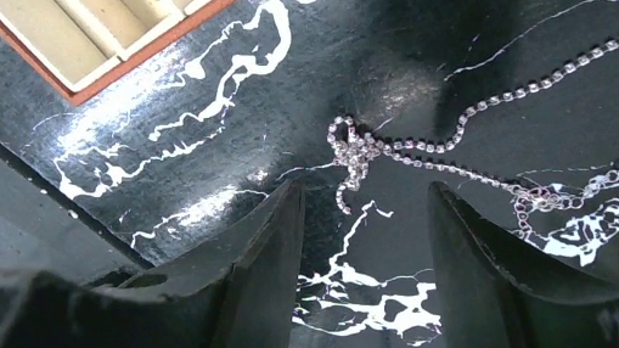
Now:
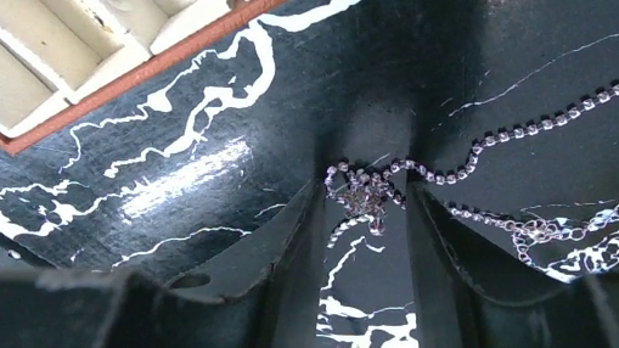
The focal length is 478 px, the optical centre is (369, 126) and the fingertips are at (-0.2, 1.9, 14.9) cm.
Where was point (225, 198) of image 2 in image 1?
[250, 162]
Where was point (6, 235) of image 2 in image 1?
[67, 196]
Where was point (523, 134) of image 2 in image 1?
[512, 97]
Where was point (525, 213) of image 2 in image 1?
[522, 178]
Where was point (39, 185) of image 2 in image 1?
[95, 148]
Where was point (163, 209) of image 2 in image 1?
[197, 173]
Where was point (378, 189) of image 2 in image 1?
[384, 152]
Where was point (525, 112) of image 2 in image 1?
[513, 76]
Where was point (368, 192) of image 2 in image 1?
[375, 156]
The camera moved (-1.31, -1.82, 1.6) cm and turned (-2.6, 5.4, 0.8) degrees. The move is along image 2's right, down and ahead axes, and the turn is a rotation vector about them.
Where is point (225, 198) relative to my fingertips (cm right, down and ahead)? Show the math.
In image 1: (250, 162)
Lens distortion: small
Corrected for the turn = (250, 162) rotated by (2.6, -5.4, -0.8) degrees = (202, 143)
Disparity in y = 143 − 198 = -55 px
Pixels from centre = 143 − 126 = 17 px
Depth = (focal length × move down − pixels from centre × move ahead) / disparity = (478 × (-1.82) − 17 × 1.6) / (-55) = (-869.96 − 27.2) / (-55) = -897.16 / (-55) = 16.3 cm
Right of the camera = (x − centre x) × depth / focal length = (225 − 369) × 16.3 / 478 = -4.9 cm
Down from the camera = (y − centre y) × depth / focal length = (198 − 126) × 16.3 / 478 = 2.5 cm
Offset = (right, down, depth) − fingertips = (-4.9, 2.5, 16.3) − (-0.2, 1.9, 14.9) = (-4.7, 0.6, 1.4) cm
Is that point where the fingertips would close? maybe
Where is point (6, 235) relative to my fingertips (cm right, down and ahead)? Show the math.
In image 1: (67, 196)
Lens distortion: small
Corrected for the turn = (67, 196) rotated by (2.6, -5.4, -0.8) degrees = (3, 183)
Disparity in y = 183 − 235 = -52 px
Pixels from centre = 183 − 126 = 57 px
Depth = (focal length × move down − pixels from centre × move ahead) / disparity = (478 × (-1.82) − 57 × 1.6) / (-52) = (-869.96 − 91.2) / (-52) = -961.16 / (-52) = 18.5 cm
Right of the camera ≈ -14.3 cm
Down from the camera ≈ 4.3 cm
Offset = (right, down, depth) − fingertips = (-14.3, 4.3, 18.5) − (-0.2, 1.9, 14.9) = (-14.1, 2.4, 3.6) cm
Is that point where the fingertips would close? no
